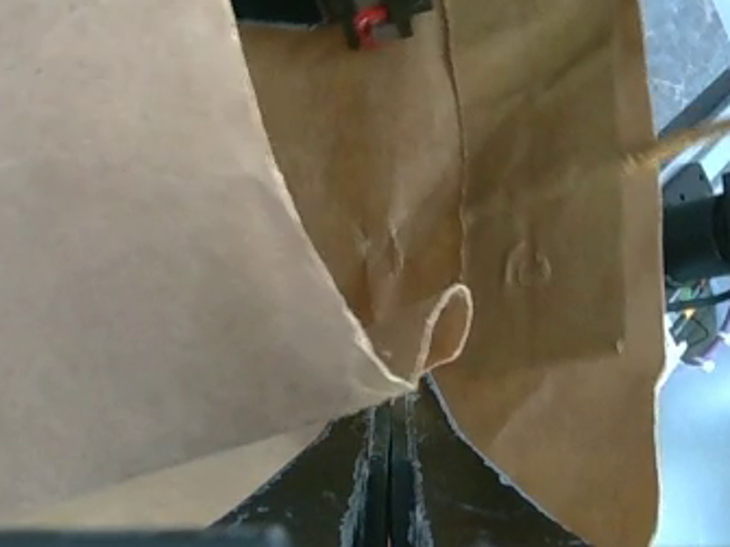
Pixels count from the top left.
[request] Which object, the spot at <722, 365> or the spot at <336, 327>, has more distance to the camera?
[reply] the spot at <722, 365>
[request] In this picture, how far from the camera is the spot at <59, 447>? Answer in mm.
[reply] roughly 128 mm
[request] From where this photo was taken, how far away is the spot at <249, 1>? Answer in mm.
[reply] roughly 211 mm
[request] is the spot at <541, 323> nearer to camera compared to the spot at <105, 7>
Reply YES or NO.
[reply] NO
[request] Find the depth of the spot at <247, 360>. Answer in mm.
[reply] roughly 125 mm
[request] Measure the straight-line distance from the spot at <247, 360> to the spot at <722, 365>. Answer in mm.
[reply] roughly 673 mm
